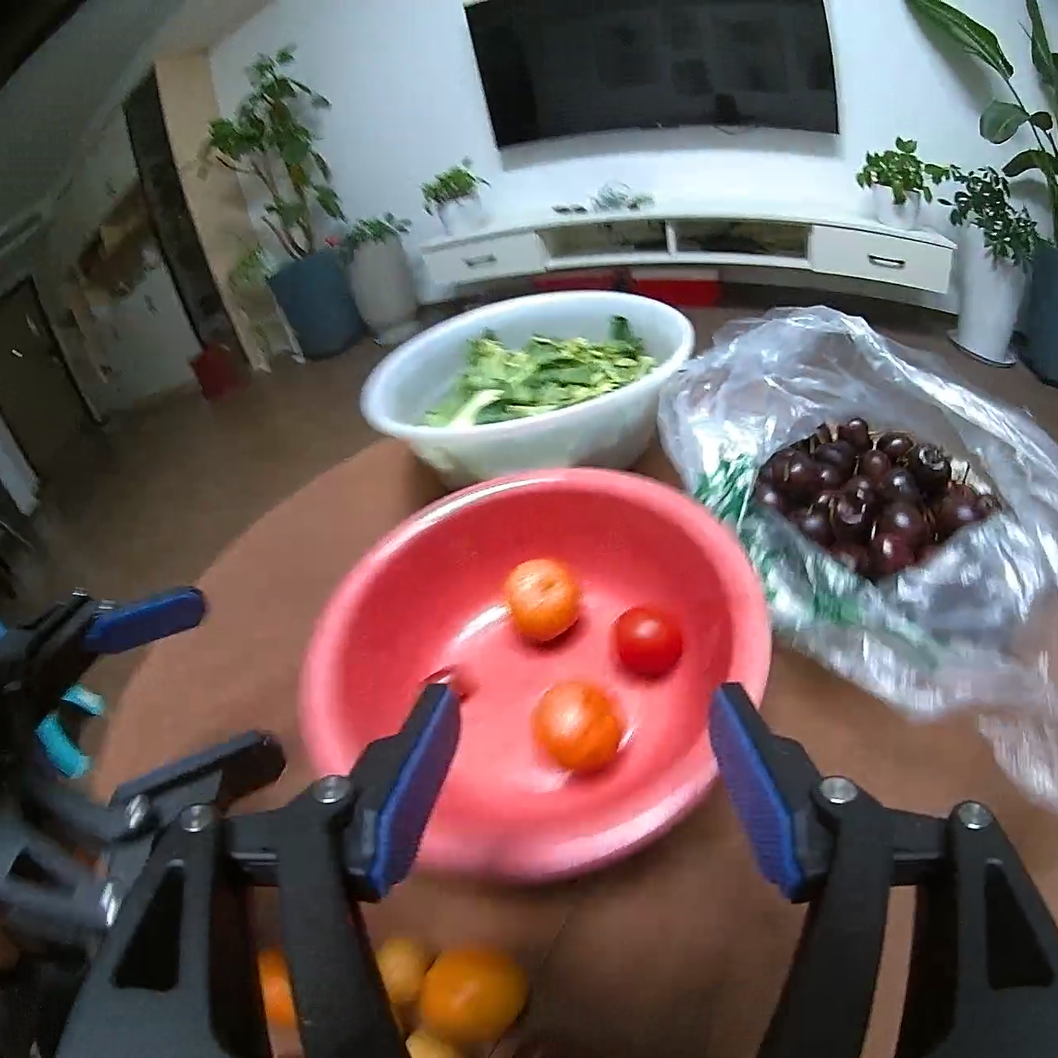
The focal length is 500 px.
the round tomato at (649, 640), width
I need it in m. 0.030 m
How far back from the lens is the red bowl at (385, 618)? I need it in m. 0.234 m
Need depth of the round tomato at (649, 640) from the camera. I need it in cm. 21.5 cm
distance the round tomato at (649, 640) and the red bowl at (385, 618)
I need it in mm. 129 mm
